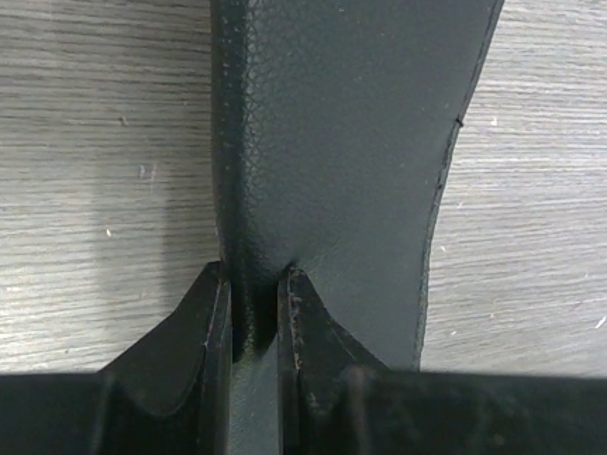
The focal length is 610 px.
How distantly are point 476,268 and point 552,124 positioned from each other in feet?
0.224

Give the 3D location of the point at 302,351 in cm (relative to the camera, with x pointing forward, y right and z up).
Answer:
(9.2, 0.0, -1.9)

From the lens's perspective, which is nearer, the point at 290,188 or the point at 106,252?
the point at 290,188

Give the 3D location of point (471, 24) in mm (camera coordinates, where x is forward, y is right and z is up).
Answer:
(171, 47, 57)

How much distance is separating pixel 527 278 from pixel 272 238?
0.577 feet

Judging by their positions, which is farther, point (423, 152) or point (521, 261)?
point (521, 261)

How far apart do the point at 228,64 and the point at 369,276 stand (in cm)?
8.3

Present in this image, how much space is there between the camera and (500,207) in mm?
248

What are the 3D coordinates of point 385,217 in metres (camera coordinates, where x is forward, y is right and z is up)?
(0.177, 0.023, 0.003)

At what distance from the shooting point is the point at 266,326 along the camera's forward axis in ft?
0.509

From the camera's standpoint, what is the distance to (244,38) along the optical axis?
0.126 meters

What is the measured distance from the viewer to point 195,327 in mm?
102

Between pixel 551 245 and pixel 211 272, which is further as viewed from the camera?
pixel 551 245

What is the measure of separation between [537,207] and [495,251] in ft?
0.081

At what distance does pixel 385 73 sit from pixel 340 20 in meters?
0.021

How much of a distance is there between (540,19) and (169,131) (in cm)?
12.4

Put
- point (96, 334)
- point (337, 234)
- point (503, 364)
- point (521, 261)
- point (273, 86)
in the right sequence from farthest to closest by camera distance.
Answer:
point (503, 364)
point (521, 261)
point (96, 334)
point (337, 234)
point (273, 86)

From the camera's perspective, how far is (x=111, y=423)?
1.54 inches

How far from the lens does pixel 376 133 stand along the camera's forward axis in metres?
0.161

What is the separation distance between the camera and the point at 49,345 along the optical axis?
0.190 metres

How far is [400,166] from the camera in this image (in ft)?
0.567

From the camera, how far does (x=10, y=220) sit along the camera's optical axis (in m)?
0.159

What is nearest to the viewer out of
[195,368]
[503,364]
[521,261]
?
[195,368]
